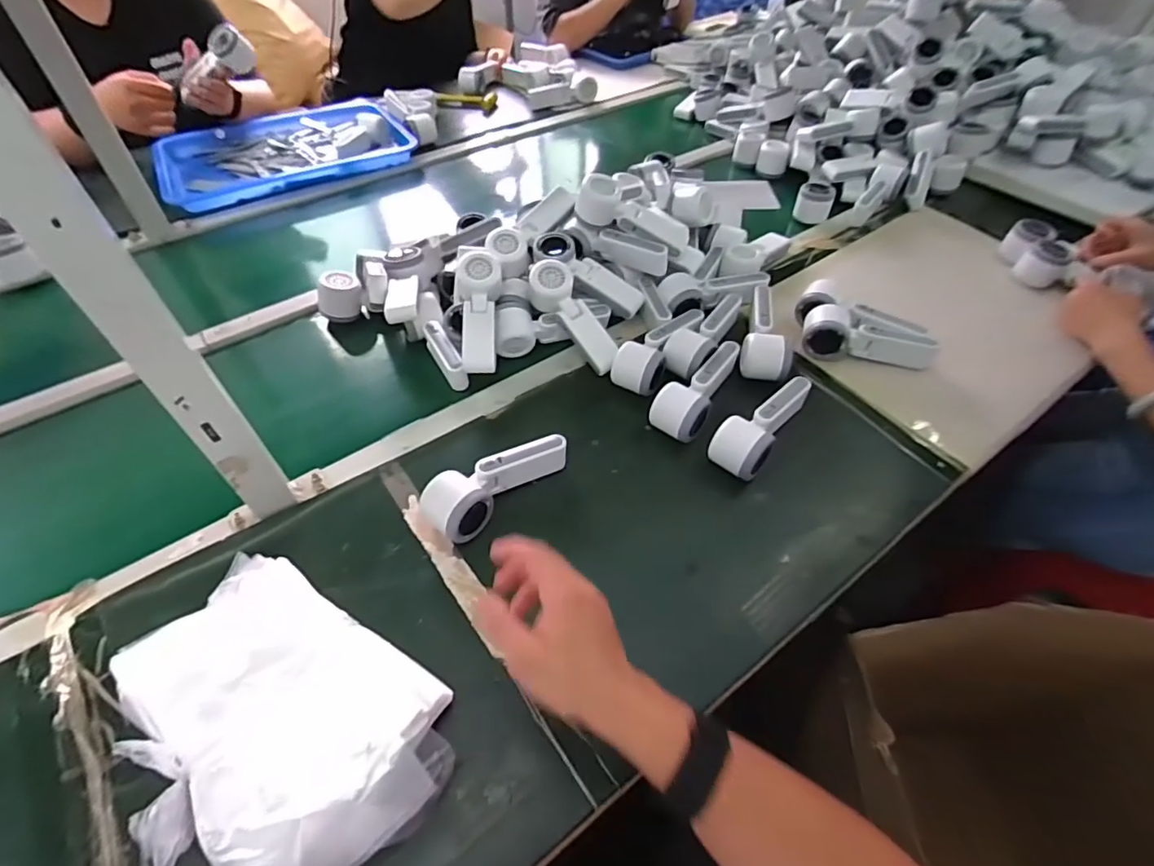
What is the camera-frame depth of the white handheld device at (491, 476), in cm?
59.1
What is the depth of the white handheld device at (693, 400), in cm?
67.9
